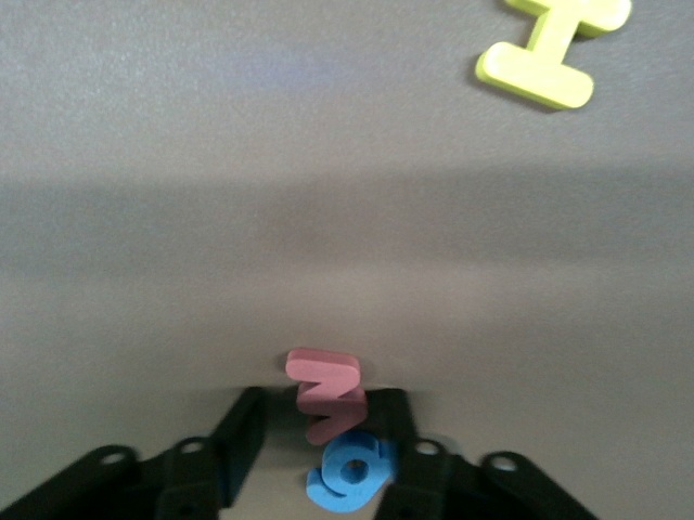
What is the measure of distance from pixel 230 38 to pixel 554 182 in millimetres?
105

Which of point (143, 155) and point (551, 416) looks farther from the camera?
point (551, 416)

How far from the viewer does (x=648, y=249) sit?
0.136 m

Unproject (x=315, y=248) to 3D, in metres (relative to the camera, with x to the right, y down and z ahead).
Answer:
(-0.011, -0.005, 0.137)

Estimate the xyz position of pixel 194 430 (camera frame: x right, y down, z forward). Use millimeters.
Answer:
(-59, 63, 158)

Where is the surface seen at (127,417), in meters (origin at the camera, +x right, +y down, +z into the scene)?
(-0.084, 0.058, 0.157)

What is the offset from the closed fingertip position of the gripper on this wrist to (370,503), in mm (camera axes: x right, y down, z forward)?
(18, 35, 5)

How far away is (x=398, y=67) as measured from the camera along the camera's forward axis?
0.120 m

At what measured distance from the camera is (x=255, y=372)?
150 mm

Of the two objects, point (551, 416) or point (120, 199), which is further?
point (551, 416)

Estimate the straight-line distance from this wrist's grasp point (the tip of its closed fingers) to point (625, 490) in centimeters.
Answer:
12.3

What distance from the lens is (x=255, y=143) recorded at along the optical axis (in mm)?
127

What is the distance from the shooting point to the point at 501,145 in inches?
4.99

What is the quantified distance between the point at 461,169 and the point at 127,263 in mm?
112

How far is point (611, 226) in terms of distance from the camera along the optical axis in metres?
0.134

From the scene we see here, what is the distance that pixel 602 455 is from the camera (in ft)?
0.530

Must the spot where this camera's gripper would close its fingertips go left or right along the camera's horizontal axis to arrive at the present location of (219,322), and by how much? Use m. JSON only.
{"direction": "left", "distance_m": 0.035}

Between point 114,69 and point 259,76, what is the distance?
0.042m

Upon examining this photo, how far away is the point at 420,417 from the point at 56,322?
0.134 m

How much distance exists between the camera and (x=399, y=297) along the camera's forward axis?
0.142 metres

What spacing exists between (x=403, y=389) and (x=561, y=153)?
9.5 cm

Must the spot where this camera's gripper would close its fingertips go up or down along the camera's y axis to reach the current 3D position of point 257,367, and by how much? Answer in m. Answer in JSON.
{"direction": "up", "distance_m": 0.025}

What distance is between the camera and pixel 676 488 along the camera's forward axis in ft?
0.545

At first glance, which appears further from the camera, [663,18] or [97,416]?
[97,416]

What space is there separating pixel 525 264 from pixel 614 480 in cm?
10.1
